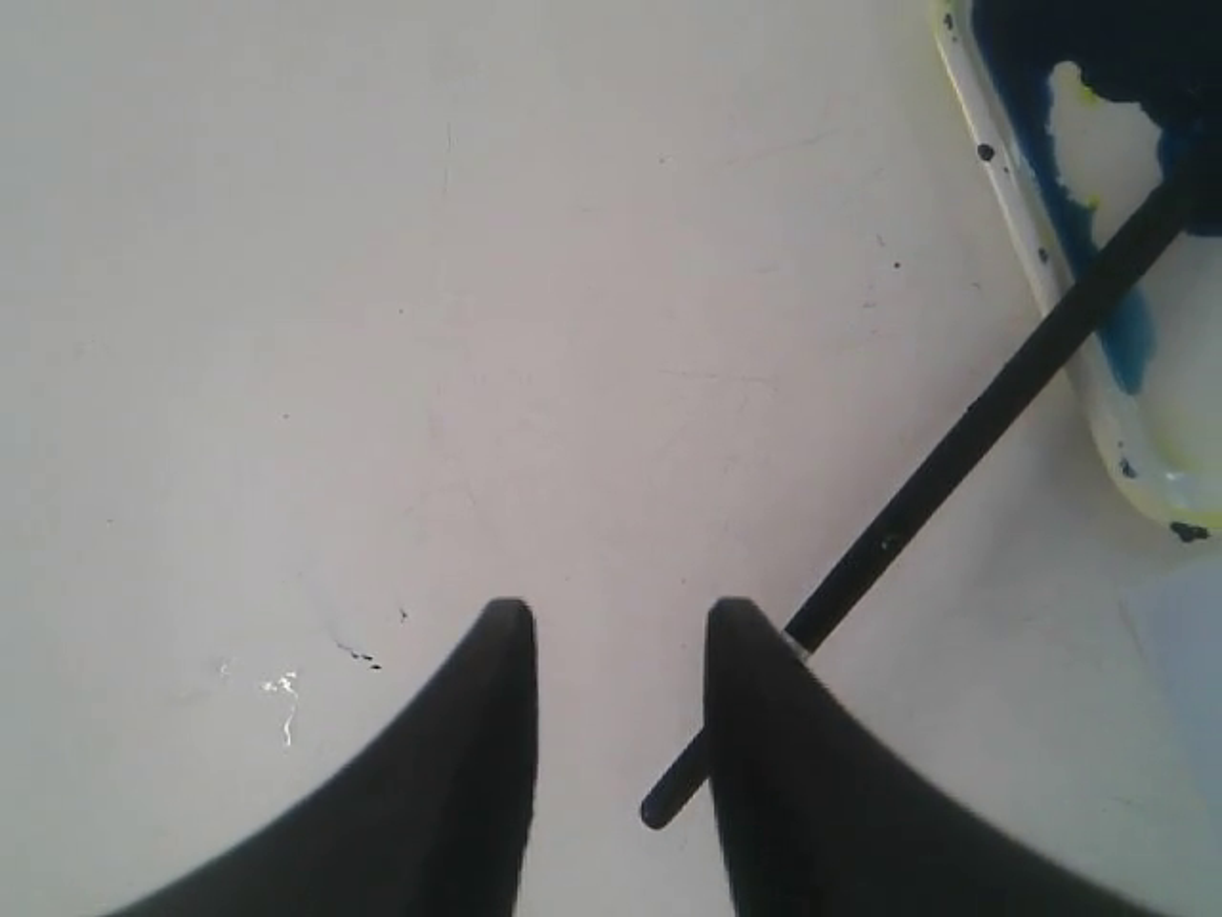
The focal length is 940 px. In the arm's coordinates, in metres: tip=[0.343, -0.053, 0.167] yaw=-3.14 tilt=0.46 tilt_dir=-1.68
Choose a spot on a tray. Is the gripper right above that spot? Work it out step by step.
Tray: at (1072, 170)
Where the gripper would land: (583, 577)
Gap right in the image ≈ 0.145 m
Gap up in the image ≈ 0.121 m
Image right, in the arm's axes = (cos(yaw), sin(yaw)) = (cos(-3.14), sin(-3.14)) = (-1.000, -0.002)
Image up, in the arm's axes = (-sin(yaw), cos(yaw)) = (0.002, -1.000)
Move = gap right × image right + gap up × image up = 0.145 × (-1.000, -0.002) + 0.121 × (0.002, -1.000) = (-0.145, -0.121) m
Goal = tip + move = (0.343, -0.053) + (-0.145, -0.121) = (0.198, -0.174) m
Length of the move = √((-0.145)² + (-0.121)²) = 0.189 m
Lined up (within 0.02 m)? 0.189 ≥ 0.02, so no
